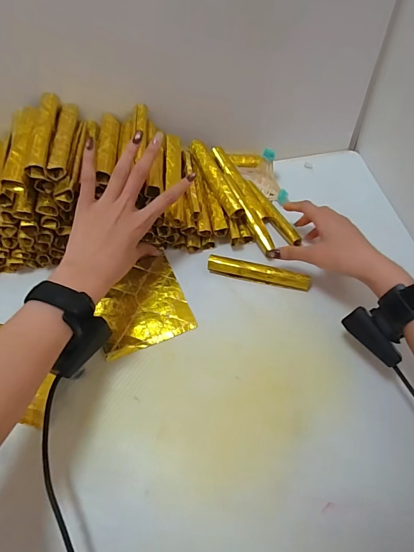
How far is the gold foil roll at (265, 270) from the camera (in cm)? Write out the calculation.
Edge pixels: (207, 262), (311, 284)
Actual size ≈ 14.0 cm
Size in the image = √((311 - 207)² + (284 - 262)²) = 106 px
Focal length ≈ 360 px
Depth = focal length × actual size / size in the image = 360 × 14.0 / 106 = 47.5 cm
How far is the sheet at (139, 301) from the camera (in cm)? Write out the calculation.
Edge pixels: (103, 349), (192, 312)
Actual size ≈ 12.2 cm
Size in the image = √((192 - 103)² + (349 - 312)²) = 96 px
Depth = focal length × actual size / size in the image = 360 × 12.2 / 96 = 45.8 cm
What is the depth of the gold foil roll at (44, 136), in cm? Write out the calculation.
Edge pixels: (51, 94), (34, 179)
Actual size ≈ 9.8 cm
Size in the image = √((51 - 34)² + (179 - 94)²) = 87 px
Depth = focal length × actual size / size in the image = 360 × 9.8 / 87 = 40.6 cm
